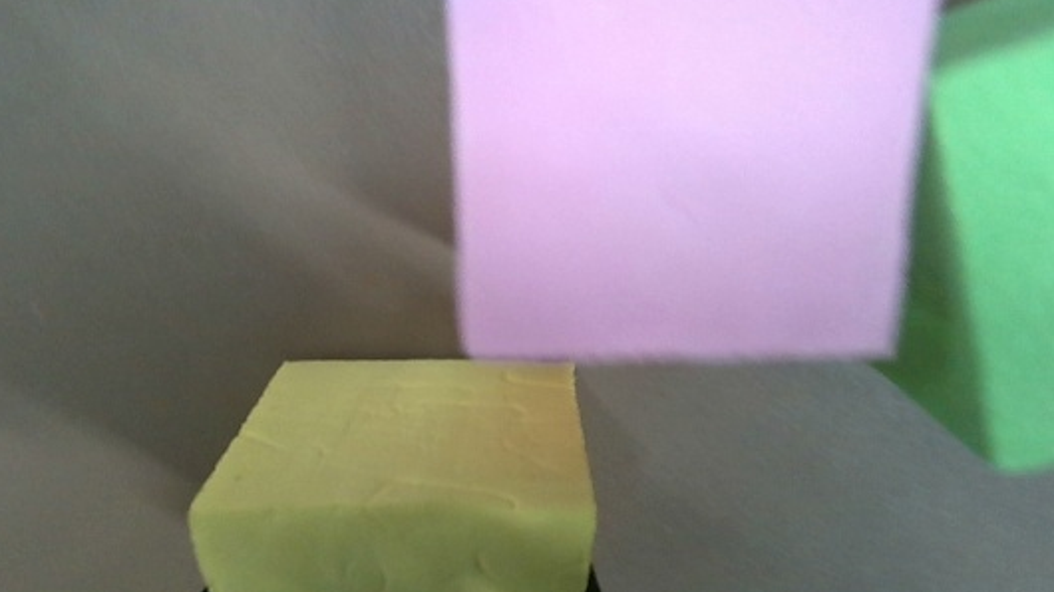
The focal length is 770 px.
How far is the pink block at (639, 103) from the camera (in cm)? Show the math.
Physical span ≈ 5.9 cm
Endpoints: (453, 108), (921, 97)
Span in pixels = √((921 − 453)² + (108 − 97)²) = 468 px
Depth = focal length × physical span / span in pixels = 770 × 5.9 / 468 = 9.7 cm
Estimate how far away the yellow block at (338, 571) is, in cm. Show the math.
Physical span ≈ 5.9 cm
Endpoints: (203, 571), (587, 571)
Span in pixels = 587 − 203 = 384 px
Depth = focal length × physical span / span in pixels = 770 × 5.9 / 384 = 11.8 cm
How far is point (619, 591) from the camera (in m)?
0.191
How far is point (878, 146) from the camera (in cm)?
9.8
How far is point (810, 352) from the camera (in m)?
0.108
